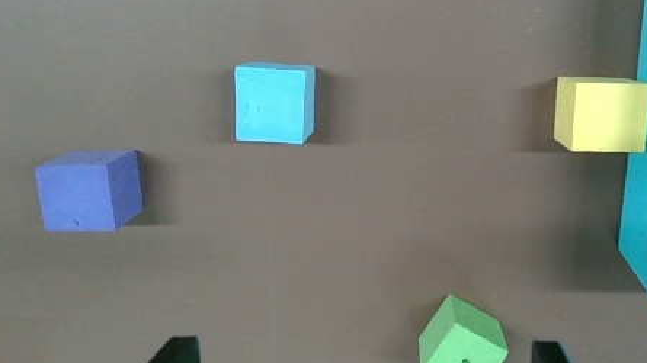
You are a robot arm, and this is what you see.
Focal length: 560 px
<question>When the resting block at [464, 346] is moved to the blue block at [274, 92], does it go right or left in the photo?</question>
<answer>Left</answer>
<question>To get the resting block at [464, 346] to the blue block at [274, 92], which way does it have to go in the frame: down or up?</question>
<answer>Up</answer>
